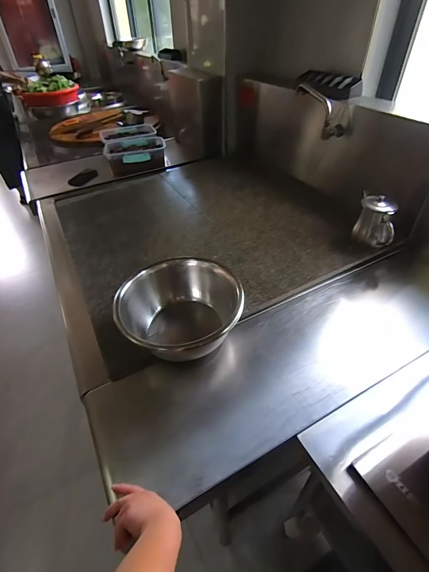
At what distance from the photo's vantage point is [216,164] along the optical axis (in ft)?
5.48

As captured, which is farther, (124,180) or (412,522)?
(124,180)

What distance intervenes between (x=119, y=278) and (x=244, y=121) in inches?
43.52

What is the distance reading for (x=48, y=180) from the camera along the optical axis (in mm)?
1533

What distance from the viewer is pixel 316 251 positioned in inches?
38.94

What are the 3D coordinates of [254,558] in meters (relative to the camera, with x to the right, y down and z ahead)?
(0.138, 0.938, 1.060)

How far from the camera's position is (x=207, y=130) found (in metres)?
1.67

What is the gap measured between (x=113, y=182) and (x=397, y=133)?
1198 millimetres

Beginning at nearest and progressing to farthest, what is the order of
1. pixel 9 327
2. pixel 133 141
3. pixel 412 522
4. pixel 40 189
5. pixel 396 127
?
pixel 412 522
pixel 396 127
pixel 40 189
pixel 133 141
pixel 9 327

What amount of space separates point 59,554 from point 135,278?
100.5cm

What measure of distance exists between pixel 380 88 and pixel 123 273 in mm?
1130

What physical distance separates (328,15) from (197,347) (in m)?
1.26

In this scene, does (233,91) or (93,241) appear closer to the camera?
(93,241)

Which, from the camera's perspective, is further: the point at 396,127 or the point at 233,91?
the point at 233,91

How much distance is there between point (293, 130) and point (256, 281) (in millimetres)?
1647

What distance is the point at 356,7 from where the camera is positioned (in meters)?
1.02

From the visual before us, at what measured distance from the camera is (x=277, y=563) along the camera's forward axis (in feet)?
3.43

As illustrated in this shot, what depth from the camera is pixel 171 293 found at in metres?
0.74

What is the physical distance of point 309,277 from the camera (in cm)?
89.7

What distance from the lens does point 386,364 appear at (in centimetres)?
105.7

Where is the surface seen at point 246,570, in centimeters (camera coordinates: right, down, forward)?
(10.9, 97.1, 104.9)

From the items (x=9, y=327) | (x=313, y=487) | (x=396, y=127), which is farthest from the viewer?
(x=9, y=327)

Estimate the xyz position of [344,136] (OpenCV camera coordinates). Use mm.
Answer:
(468, -536, 1105)
